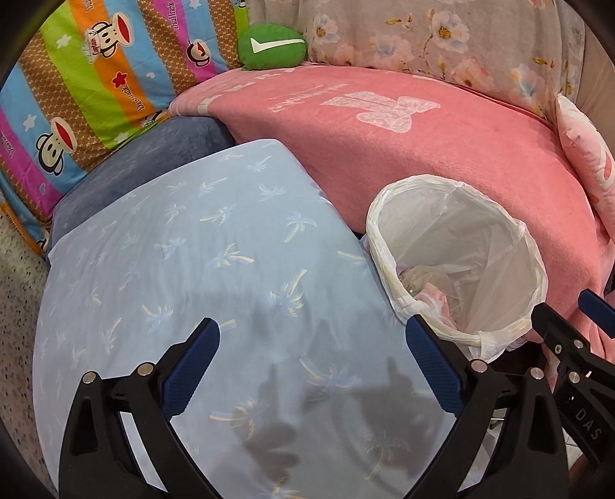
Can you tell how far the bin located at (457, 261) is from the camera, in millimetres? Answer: About 377 mm from the camera.
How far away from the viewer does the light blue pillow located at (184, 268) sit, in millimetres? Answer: I'd estimate 263 mm.
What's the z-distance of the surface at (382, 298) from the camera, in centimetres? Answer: Roughly 22.1 cm from the viewpoint.
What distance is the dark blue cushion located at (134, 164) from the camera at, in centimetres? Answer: Depth: 53.5 cm.
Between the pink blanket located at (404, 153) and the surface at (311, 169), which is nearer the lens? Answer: That would be the pink blanket located at (404, 153).
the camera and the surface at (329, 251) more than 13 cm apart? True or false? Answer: true
